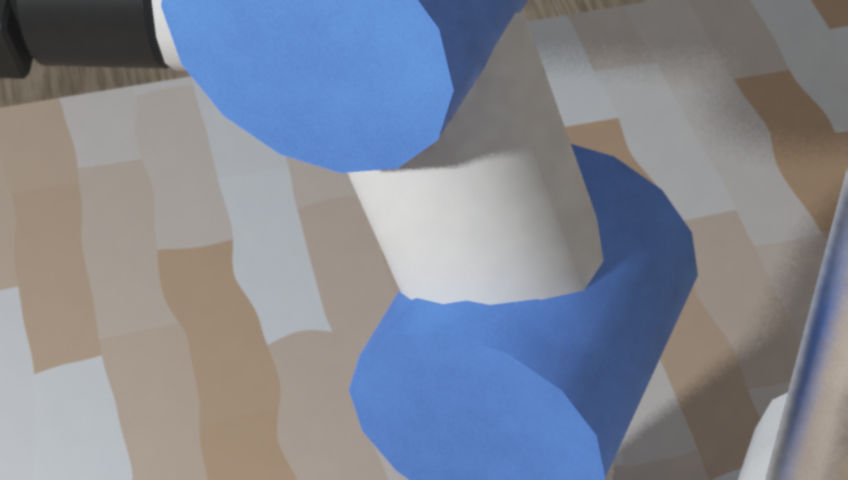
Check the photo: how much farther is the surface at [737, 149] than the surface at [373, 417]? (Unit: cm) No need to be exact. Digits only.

30

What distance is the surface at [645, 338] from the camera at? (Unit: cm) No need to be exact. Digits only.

51

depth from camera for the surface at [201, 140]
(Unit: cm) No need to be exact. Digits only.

82

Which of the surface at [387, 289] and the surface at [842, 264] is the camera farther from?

surface at [387, 289]

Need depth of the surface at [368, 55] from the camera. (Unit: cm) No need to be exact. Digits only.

42

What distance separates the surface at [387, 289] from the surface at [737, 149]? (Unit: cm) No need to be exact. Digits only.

18

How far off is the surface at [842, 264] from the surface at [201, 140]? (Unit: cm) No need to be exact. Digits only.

48

